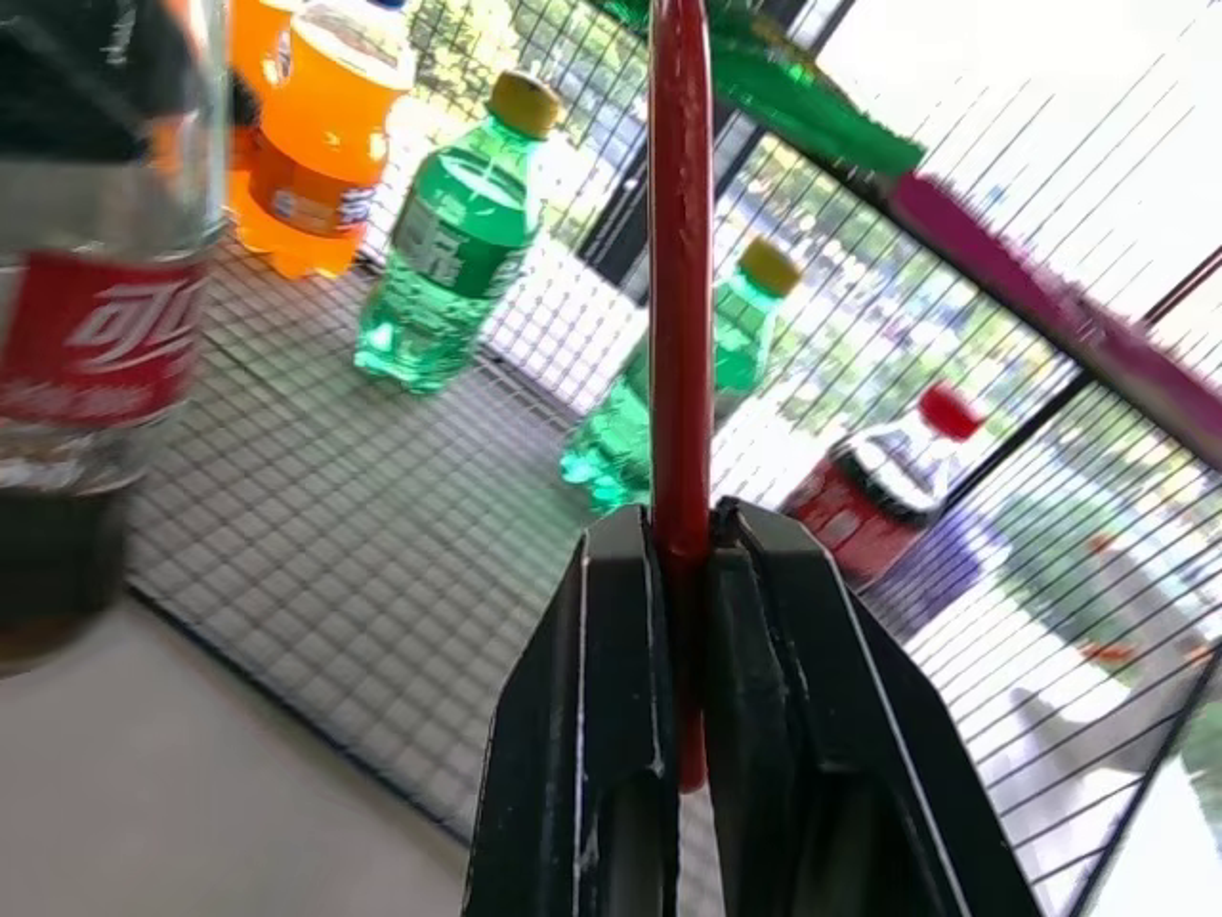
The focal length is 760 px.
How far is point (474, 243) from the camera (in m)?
0.328
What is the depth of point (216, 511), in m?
0.264
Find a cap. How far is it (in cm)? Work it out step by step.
Position in the image: (524, 104)
Edge pixels: (493, 88), (556, 119)
Span in the image = sqrt((556 - 493)^2 + (119 - 88)^2) = 70 px
Physical span ≈ 2.9 cm
Depth = focal length * physical span / span in the image = 760 * 2.9 / 70 = 31.5 cm
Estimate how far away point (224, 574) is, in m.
0.247
